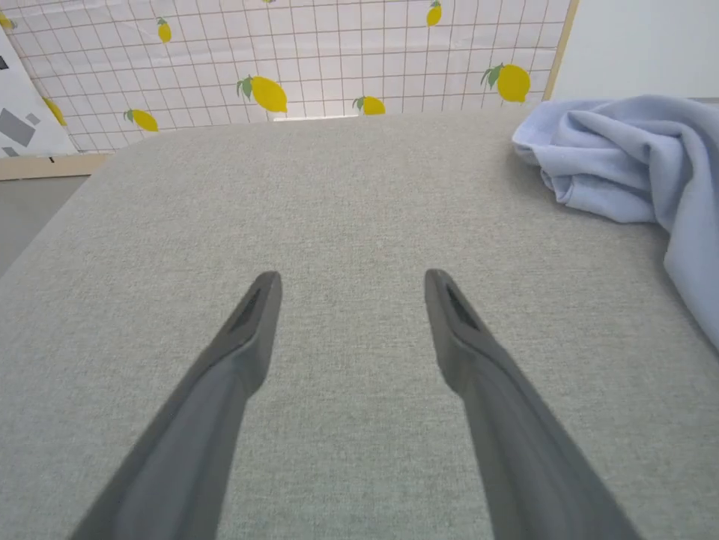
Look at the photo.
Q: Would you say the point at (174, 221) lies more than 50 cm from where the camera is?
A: no
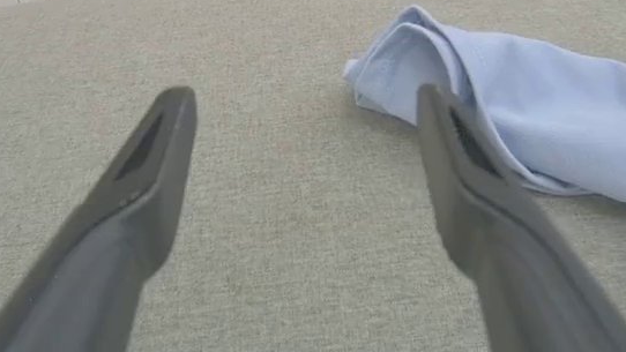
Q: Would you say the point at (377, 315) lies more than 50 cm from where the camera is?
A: no
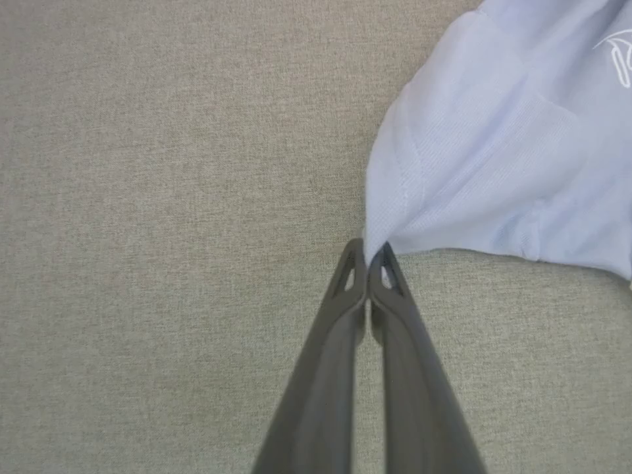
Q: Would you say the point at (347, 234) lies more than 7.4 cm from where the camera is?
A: yes
